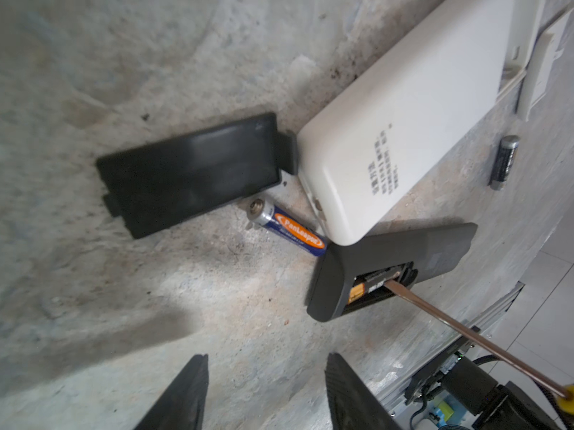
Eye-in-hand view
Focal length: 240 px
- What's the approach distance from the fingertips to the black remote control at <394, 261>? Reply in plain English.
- Counting only the direction the gripper points, the black remote control at <394, 261> is ahead of the jaw tips by 5.4 centimeters.
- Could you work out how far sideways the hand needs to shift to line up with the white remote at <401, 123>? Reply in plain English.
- The left-right offset of the white remote at <401, 123> with respect to the end effector is 5.0 centimeters right.
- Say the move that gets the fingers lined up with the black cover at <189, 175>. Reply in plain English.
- To face the black cover at <189, 175> head-on, the hand should translate 2.3 centimeters left and 6.9 centimeters up.
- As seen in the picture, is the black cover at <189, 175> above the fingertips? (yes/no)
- Yes.
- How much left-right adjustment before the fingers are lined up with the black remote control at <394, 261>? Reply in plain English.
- The side-to-side move that centers the gripper on the black remote control at <394, 261> is 7.4 centimeters right.
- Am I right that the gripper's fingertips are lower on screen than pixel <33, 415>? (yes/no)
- No.
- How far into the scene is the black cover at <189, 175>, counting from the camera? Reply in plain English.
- The distance from the camera to the black cover at <189, 175> is 7.3 centimeters.
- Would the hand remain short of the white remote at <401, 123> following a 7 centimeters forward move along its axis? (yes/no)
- no
